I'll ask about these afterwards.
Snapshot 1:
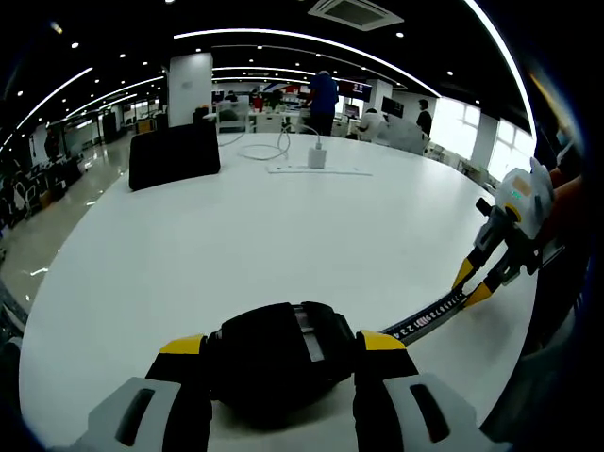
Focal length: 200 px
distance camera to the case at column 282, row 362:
0.06 m
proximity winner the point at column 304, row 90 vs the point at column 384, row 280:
the point at column 384, row 280
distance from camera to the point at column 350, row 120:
2.91 m
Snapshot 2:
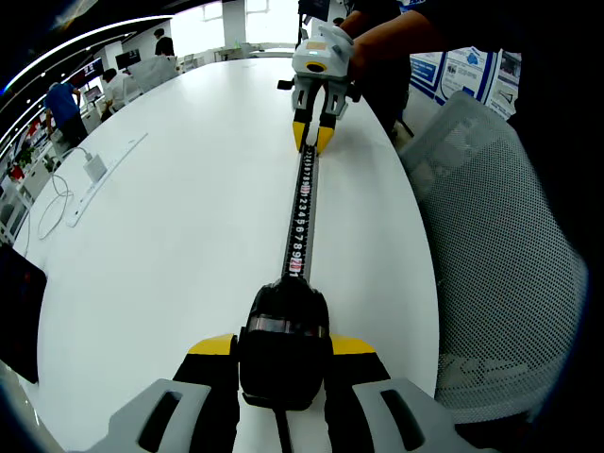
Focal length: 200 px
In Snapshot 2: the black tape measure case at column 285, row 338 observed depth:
0.08 m
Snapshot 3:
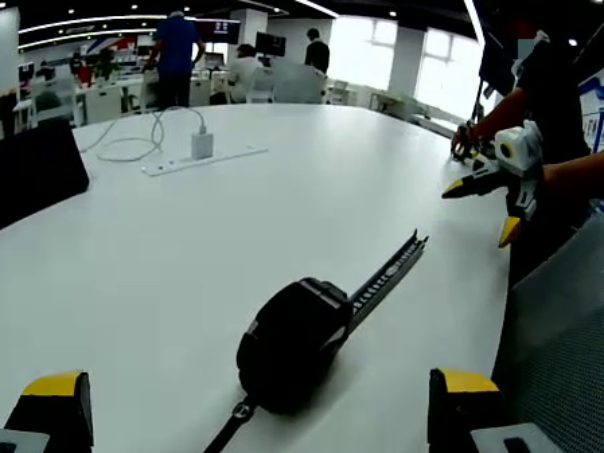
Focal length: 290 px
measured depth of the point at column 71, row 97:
1.91 m
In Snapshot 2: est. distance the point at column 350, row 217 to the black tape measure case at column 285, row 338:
0.18 m
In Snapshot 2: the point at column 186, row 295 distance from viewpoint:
0.17 m
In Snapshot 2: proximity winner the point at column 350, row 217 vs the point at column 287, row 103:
the point at column 350, row 217
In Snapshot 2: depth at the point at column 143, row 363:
0.13 m
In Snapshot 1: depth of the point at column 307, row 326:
0.07 m
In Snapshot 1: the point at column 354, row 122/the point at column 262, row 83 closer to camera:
the point at column 354, row 122
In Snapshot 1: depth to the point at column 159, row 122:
3.48 m
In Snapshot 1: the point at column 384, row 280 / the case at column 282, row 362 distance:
0.19 m
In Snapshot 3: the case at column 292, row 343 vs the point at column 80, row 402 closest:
the point at column 80, row 402
